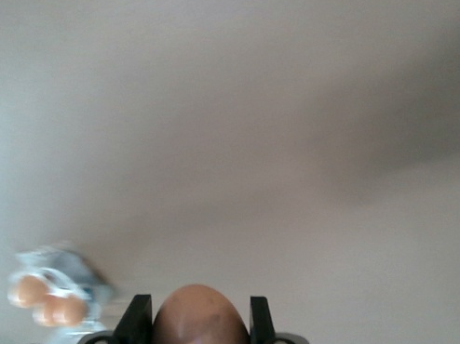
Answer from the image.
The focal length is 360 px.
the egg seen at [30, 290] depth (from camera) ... 453 mm
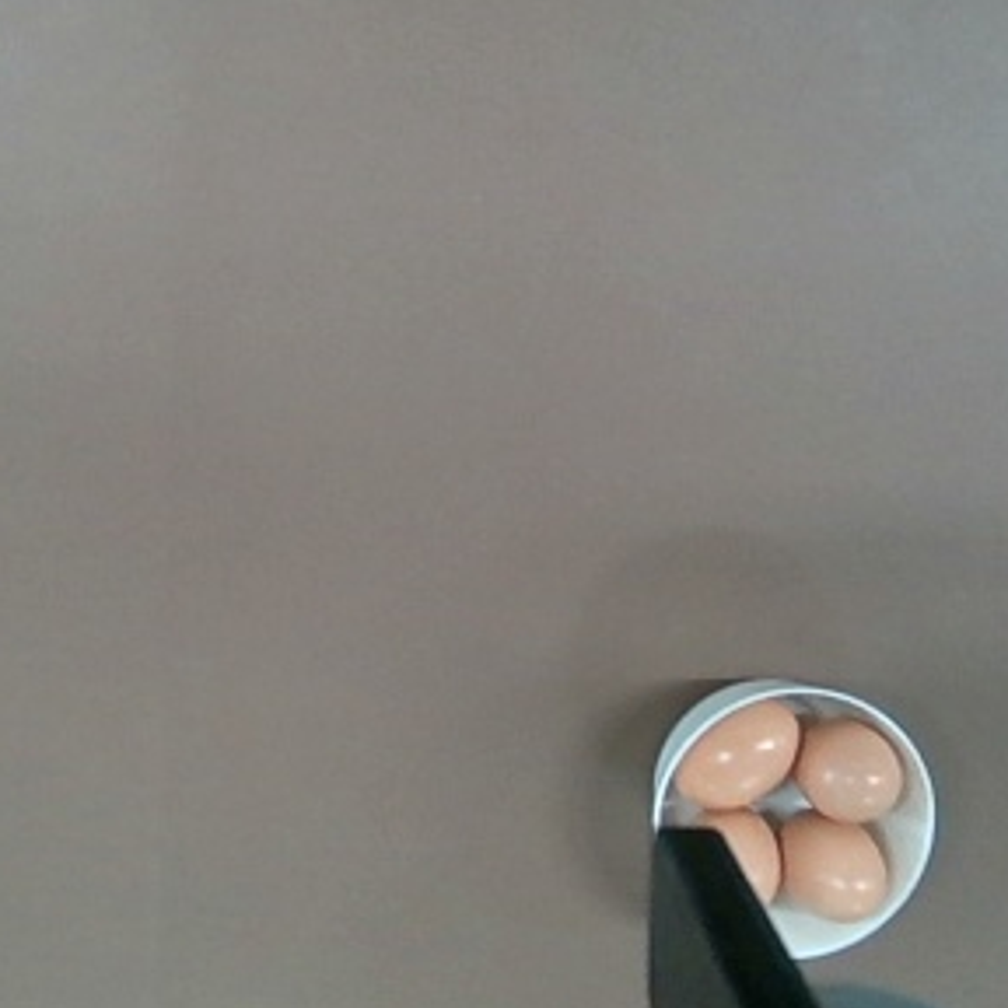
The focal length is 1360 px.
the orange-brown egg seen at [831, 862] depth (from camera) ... 563 mm
